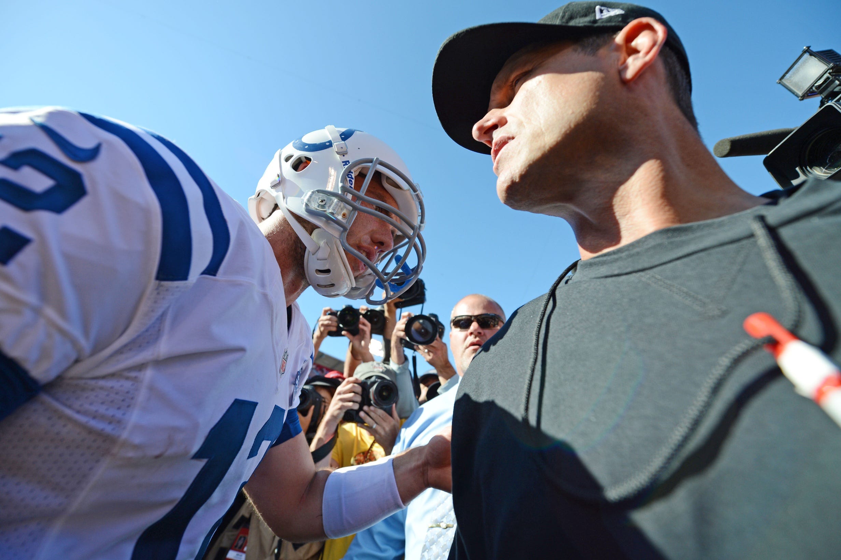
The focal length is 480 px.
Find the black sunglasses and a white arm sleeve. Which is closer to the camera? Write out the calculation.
Black sunglasses: pixel (479, 319), depth ≈ 118.9 cm
White arm sleeve: pixel (359, 498), depth ≈ 68.9 cm
Depths: 68.9 < 118.9
Closer to the camera: white arm sleeve
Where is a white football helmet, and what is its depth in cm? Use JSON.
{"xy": [341, 208], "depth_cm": 73.2}
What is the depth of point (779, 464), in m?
0.341
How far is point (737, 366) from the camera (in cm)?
36.5
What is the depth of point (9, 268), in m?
0.367
